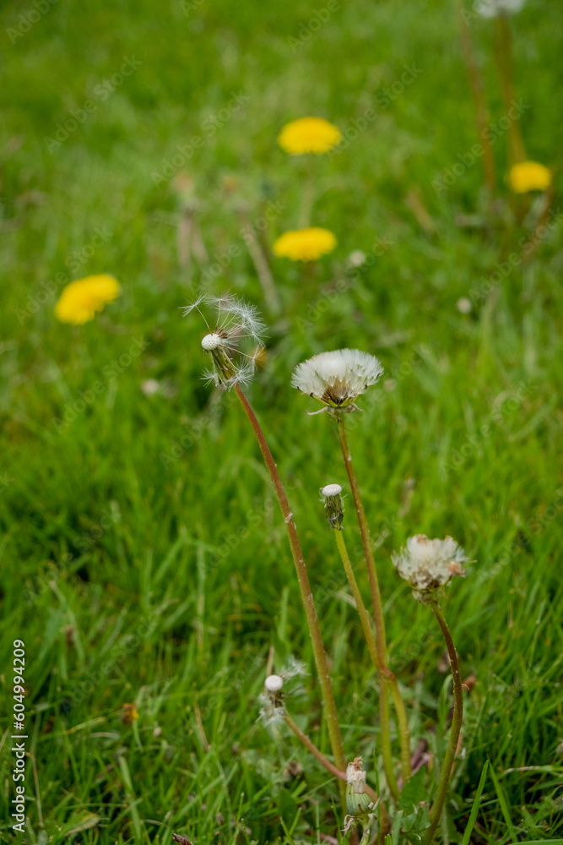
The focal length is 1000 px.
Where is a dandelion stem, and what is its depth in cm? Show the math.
Position in the image: (302, 587)
Opposite edges: (238, 384), (343, 800)
Span in the image = sqrt((343 - 238)**2 + (800 - 384)**2) = 429 px
Physical span ~ 14.3 cm
Distance from the camera = focal length * physical span / span in the image = 1000 * 14.3 / 429 = 33.3 cm
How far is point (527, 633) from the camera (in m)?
0.420
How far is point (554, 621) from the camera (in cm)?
42.0
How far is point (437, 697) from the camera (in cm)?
42.8
